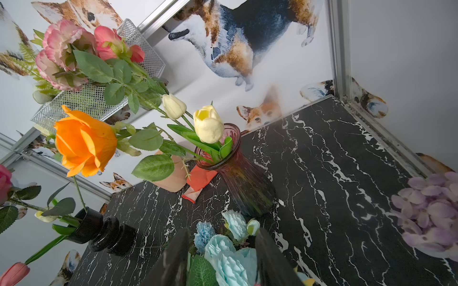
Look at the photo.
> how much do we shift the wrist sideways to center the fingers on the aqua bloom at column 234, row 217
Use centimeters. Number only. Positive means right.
2.5
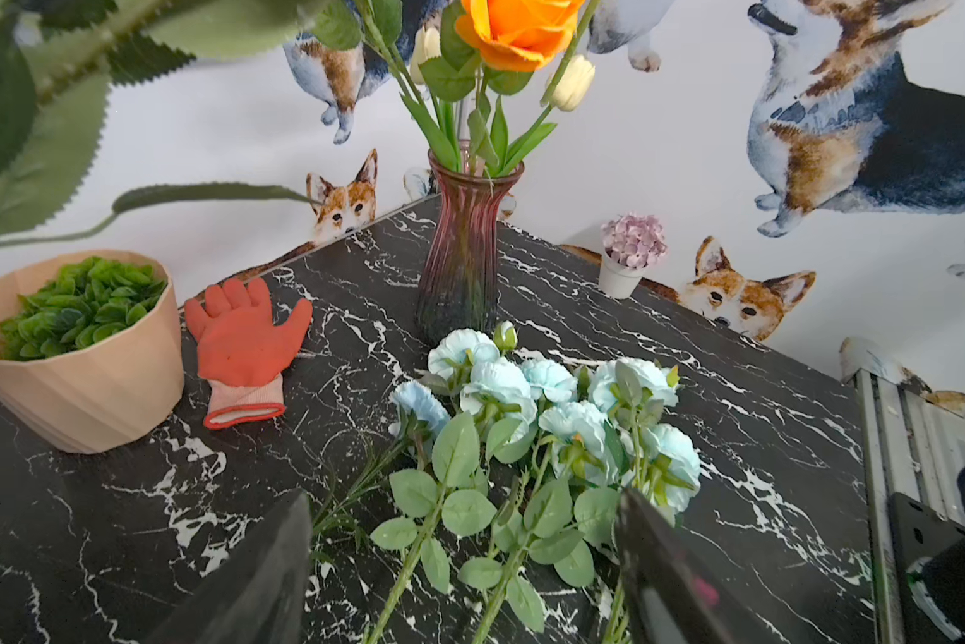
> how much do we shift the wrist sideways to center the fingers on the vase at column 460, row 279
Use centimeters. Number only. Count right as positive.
-0.7
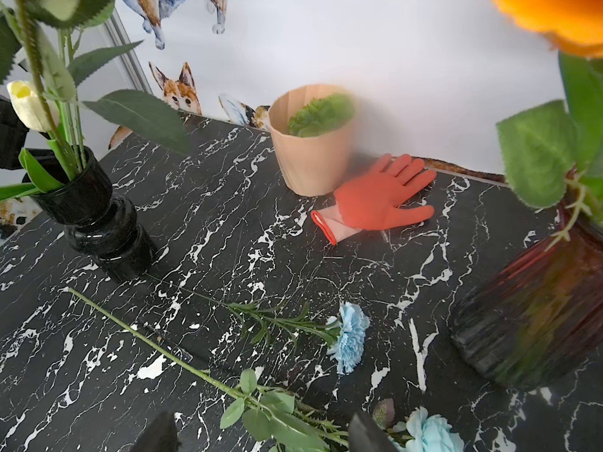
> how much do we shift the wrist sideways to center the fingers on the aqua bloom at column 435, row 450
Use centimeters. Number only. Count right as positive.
14.5
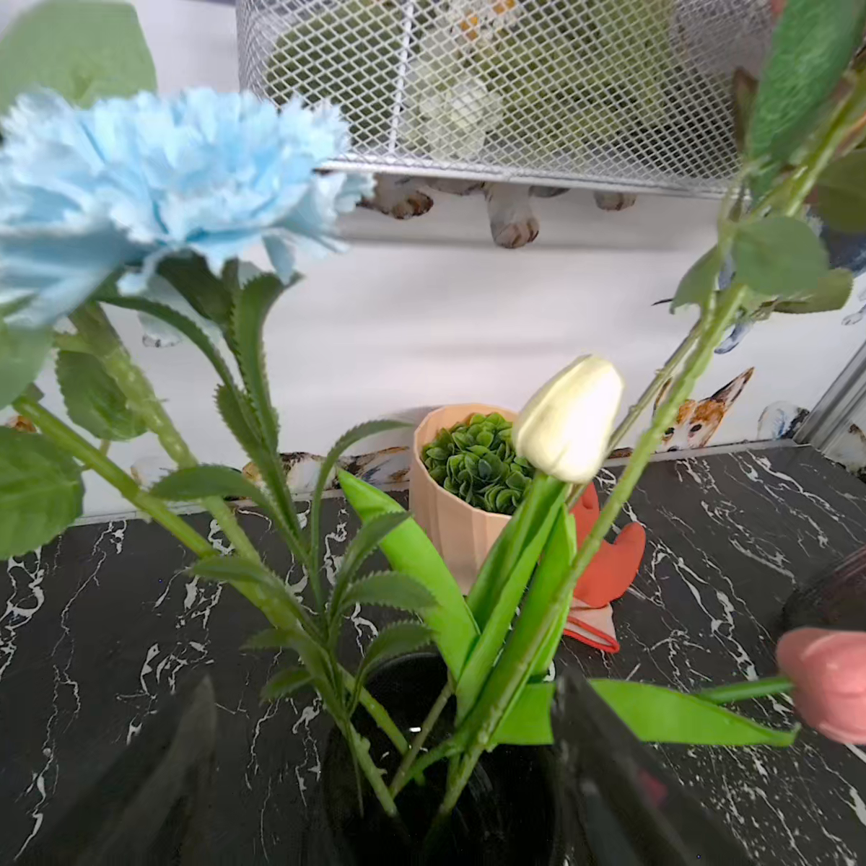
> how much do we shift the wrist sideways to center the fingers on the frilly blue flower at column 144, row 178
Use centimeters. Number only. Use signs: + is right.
-3.8
